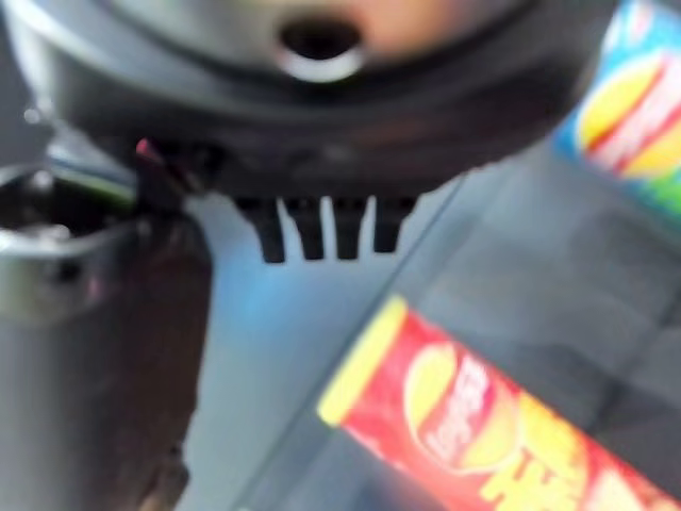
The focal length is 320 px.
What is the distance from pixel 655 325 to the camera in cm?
22.9

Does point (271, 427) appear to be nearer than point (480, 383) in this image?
No

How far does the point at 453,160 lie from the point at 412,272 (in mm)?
225

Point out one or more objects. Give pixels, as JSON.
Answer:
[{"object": "red can", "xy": [468, 416]}]

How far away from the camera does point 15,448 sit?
0.213 ft

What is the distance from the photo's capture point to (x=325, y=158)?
6.3 cm

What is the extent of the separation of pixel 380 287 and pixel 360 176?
0.223 m

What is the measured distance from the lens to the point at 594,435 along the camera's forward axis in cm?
22.5

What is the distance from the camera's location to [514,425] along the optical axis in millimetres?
144

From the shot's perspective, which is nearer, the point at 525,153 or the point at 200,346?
the point at 200,346

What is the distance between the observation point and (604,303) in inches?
9.88

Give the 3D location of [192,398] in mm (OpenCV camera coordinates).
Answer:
(-43, 38, 93)

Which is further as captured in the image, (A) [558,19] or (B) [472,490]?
(B) [472,490]

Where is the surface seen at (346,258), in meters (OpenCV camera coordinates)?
(0.003, -0.003, 0.131)

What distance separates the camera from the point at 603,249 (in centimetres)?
25.6

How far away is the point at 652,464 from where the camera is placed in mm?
173

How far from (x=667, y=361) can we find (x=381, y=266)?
20.2 cm
